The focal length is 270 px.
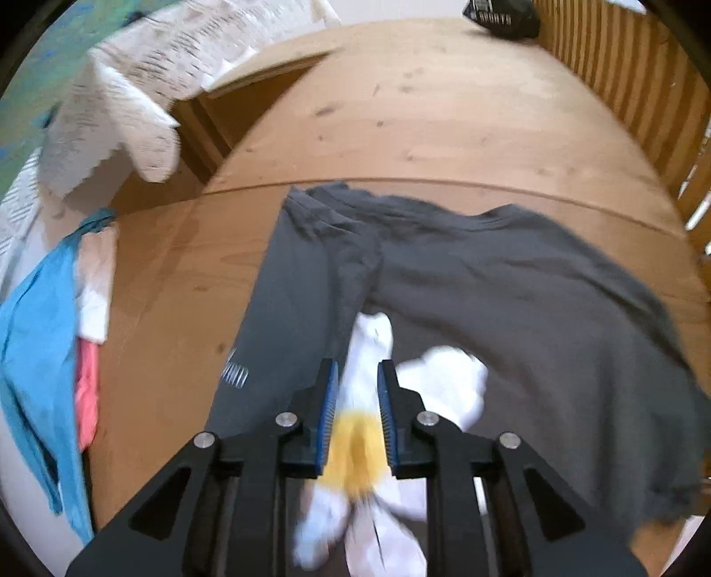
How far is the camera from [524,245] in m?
0.183

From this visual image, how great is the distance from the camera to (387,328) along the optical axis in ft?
0.589

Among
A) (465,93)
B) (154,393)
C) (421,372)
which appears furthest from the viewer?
(465,93)

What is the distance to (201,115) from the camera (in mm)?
539

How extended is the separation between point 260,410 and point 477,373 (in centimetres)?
14.2

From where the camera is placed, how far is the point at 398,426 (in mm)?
78

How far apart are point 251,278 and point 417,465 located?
0.714ft

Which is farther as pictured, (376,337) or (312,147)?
(312,147)

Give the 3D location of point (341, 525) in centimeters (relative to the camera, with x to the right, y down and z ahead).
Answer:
(-0.7, 14.4, 12.7)

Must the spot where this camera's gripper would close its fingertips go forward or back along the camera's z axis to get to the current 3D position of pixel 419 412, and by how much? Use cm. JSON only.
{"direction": "back", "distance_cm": 4.8}

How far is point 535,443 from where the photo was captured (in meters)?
0.121

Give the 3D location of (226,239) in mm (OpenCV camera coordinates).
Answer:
(-140, -65, 275)

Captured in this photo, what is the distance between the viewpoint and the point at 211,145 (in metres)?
0.608

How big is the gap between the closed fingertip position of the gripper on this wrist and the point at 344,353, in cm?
4.8

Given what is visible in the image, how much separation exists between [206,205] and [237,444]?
0.345 metres

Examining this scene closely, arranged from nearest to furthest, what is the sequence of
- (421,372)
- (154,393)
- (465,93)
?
1. (421,372)
2. (154,393)
3. (465,93)

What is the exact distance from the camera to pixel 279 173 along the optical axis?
30.2 cm

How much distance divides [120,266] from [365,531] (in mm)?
494

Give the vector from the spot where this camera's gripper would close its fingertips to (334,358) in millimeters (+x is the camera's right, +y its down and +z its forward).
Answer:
(-13, 4, 47)

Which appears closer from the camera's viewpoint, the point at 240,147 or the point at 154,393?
the point at 154,393

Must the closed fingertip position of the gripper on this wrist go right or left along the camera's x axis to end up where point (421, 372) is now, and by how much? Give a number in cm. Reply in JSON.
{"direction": "right", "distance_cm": 4.1}

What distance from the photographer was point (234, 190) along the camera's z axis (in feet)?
1.033

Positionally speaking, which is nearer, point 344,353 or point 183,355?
point 344,353

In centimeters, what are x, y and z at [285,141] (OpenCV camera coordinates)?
(-9.6, -22.5, 33.9)

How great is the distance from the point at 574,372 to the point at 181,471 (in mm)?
210

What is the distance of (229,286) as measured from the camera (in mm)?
243

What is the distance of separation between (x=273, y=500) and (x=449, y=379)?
0.424 ft
